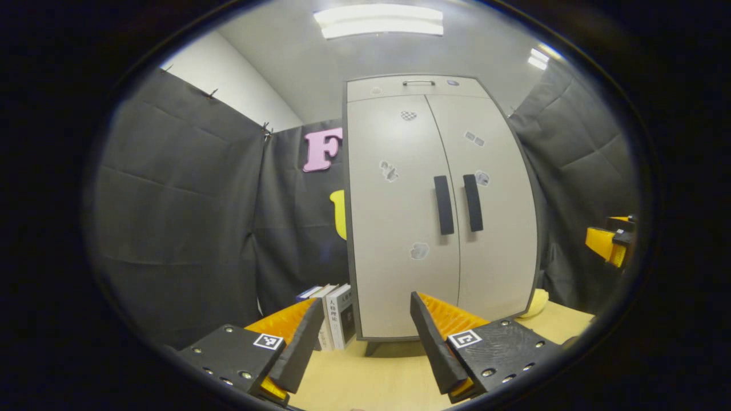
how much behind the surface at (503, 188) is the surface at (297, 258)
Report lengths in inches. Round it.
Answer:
24 in.
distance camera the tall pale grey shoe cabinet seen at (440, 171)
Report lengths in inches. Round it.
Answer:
17 in.
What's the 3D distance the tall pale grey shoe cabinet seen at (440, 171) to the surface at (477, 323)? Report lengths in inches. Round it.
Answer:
17 in.
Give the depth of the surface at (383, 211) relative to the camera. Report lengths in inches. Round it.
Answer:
18 in.
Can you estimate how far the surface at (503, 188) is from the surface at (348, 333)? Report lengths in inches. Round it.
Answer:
30 in.
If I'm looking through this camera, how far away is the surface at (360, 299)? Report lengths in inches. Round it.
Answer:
17 in.
